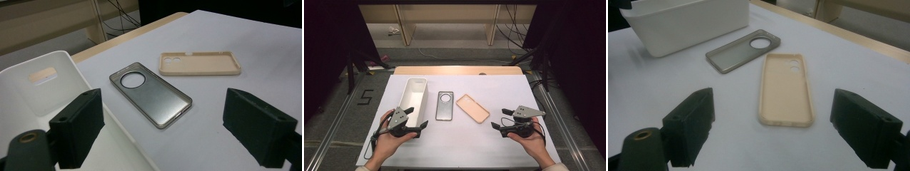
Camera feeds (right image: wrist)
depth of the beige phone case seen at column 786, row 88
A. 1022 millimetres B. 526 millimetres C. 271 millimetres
C.
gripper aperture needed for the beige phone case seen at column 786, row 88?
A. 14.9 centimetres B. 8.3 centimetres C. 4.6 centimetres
B.
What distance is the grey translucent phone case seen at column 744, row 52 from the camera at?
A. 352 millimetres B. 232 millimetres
A.
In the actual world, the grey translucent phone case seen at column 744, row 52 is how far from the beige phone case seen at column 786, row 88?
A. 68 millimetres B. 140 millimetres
B.
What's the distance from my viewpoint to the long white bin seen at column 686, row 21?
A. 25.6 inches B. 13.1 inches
B.
